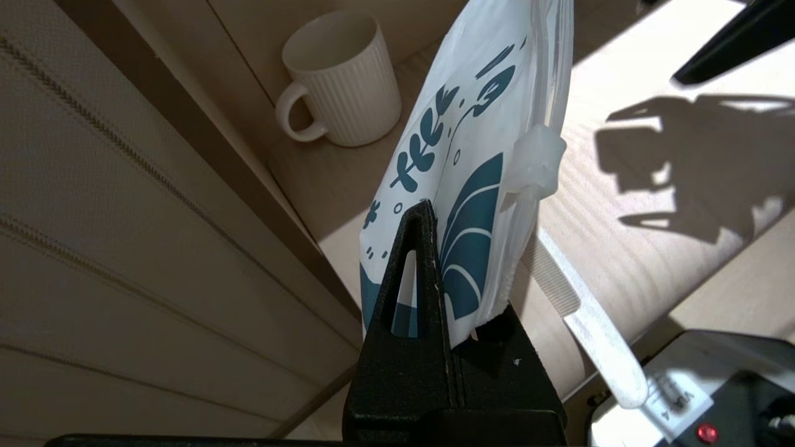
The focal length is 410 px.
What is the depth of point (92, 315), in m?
0.52
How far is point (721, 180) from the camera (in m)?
0.30
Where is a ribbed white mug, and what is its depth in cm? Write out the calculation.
Pixel: (348, 84)
Edges: (292, 79), (395, 79)
Apparent span = 395 - 292 = 103 px
Real span ≈ 9.5 cm
Depth = focal length * real span / apparent span = 410 * 9.5 / 103 = 37.8 cm
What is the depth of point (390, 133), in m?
0.41
